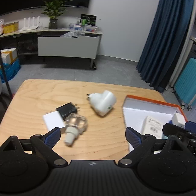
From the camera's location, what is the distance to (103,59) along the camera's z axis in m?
1.639

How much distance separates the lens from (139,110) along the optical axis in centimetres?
34.5

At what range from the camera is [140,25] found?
1257mm

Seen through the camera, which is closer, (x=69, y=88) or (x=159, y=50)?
(x=69, y=88)

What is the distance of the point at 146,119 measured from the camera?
0.289 meters

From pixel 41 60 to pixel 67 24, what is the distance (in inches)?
23.38

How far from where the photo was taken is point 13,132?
201 mm

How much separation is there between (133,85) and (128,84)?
0.063 metres

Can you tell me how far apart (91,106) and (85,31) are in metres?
1.031

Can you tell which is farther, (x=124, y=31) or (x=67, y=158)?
(x=124, y=31)

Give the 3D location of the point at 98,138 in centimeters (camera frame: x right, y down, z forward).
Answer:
(0.1, 9.3, 24.8)

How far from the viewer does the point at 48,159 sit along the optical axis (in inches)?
2.29

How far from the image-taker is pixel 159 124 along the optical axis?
281 mm

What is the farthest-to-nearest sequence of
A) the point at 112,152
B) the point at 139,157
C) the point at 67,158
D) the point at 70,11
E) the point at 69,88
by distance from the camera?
the point at 70,11, the point at 69,88, the point at 112,152, the point at 67,158, the point at 139,157

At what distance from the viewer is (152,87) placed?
1.323 m

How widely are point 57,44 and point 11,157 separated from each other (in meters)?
1.114

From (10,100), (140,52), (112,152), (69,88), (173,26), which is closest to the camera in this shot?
(112,152)

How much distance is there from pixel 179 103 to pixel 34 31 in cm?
196.4

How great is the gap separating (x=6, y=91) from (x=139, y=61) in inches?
67.68

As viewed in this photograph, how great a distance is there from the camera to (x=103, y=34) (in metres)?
1.370

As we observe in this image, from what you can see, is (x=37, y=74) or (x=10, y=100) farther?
(x=37, y=74)

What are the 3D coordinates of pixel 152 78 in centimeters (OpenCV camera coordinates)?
(70.7, -25.8, 131.7)

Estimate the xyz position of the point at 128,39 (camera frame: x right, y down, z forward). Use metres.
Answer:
(0.446, -0.845, 1.431)
